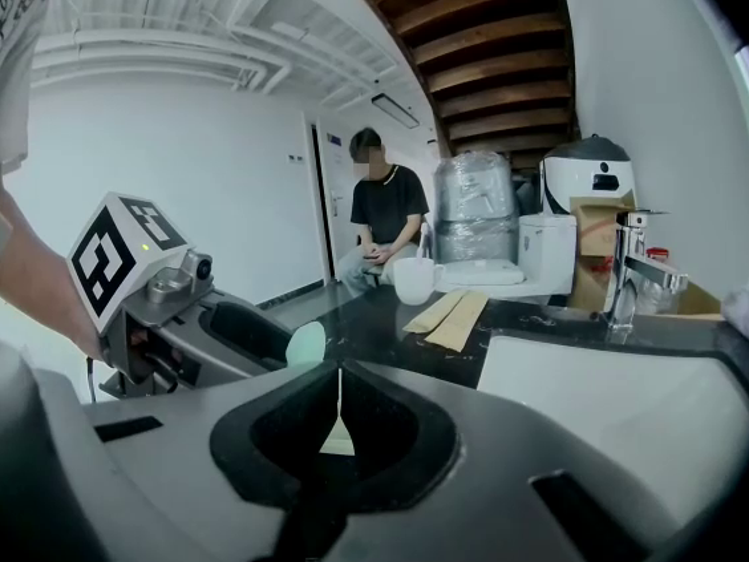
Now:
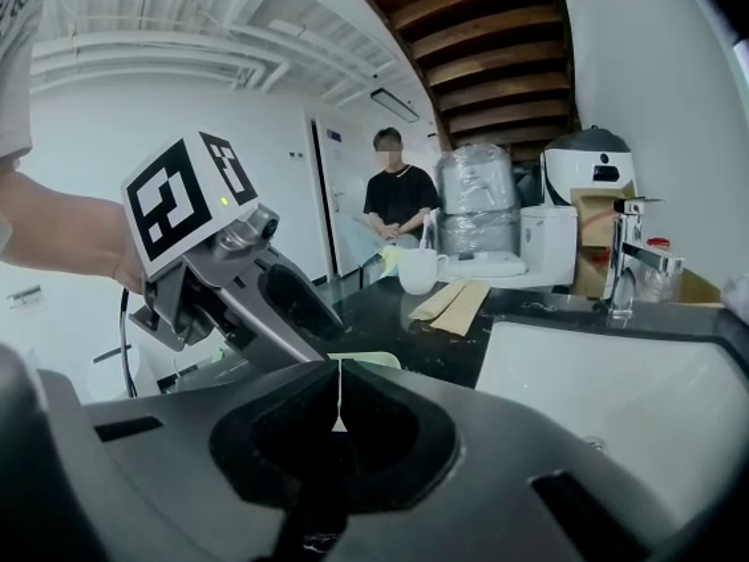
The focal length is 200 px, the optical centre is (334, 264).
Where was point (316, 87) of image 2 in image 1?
[317, 90]
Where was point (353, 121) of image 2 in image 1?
[353, 126]
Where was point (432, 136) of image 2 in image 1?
[431, 142]
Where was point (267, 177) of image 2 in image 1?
[265, 181]
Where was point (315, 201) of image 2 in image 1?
[313, 205]
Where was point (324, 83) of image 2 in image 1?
[326, 87]
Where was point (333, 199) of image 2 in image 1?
[332, 204]
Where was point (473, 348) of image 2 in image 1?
[469, 365]
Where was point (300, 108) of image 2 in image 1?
[301, 111]
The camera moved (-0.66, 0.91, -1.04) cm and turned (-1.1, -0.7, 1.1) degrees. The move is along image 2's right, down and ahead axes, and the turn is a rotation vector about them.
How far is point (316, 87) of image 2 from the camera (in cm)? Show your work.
Same point in image 1: (317, 90)
Lens distortion: too large to triangulate
Estimated depth ≈ 210.9 cm
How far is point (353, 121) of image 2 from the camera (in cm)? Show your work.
Same point in image 1: (353, 126)
Lens distortion: too large to triangulate
Estimated depth ≈ 256.3 cm
